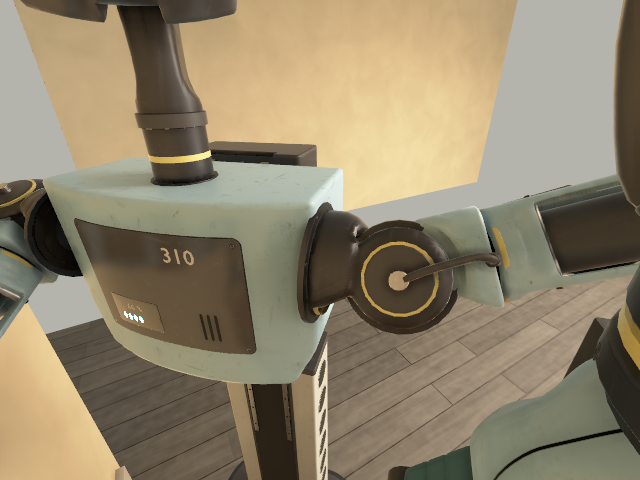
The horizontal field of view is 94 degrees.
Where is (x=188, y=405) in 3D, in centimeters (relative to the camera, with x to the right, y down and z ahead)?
(-65.0, 81.8, 148.5)

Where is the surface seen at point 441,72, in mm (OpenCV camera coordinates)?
(1500, -2068, 3708)

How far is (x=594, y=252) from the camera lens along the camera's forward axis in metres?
0.22

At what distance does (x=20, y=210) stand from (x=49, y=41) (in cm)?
258.1

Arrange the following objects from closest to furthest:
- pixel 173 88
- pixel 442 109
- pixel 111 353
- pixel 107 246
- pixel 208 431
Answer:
pixel 173 88 < pixel 107 246 < pixel 208 431 < pixel 111 353 < pixel 442 109

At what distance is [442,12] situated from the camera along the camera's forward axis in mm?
3390

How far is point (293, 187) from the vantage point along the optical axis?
0.29 m

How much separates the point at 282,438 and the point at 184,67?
2.505 ft

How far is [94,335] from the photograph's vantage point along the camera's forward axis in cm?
192.3

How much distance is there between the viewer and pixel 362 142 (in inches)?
139.53

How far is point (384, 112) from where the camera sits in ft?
11.59

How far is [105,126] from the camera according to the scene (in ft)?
7.67

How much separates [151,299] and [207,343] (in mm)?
75

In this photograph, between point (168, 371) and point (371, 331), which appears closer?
point (168, 371)

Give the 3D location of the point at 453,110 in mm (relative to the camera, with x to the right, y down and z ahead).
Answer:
(1800, -1747, 4051)

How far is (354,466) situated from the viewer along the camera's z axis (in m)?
1.24

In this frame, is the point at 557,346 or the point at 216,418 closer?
the point at 216,418

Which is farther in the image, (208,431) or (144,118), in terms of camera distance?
(208,431)

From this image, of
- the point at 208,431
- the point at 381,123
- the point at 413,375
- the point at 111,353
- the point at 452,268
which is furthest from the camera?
the point at 381,123

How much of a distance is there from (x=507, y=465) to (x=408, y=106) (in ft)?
13.46

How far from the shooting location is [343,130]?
132.31 inches

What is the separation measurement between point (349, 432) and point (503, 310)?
140.3cm

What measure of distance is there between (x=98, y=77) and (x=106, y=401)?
7.211 feet
